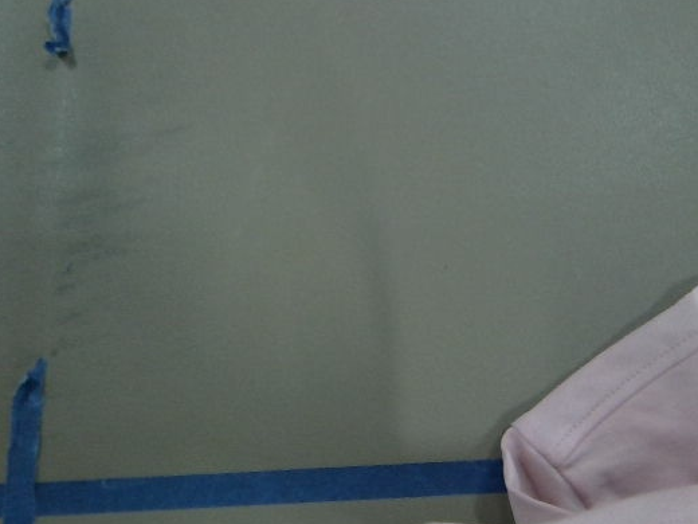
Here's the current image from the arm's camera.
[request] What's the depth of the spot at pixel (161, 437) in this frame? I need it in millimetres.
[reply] 202
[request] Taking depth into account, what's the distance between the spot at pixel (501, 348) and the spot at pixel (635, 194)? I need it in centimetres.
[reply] 7.1
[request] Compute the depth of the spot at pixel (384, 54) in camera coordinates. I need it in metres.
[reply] 0.224
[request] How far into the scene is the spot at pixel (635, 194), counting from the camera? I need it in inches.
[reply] 8.3
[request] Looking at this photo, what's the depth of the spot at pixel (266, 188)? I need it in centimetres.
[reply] 21.7
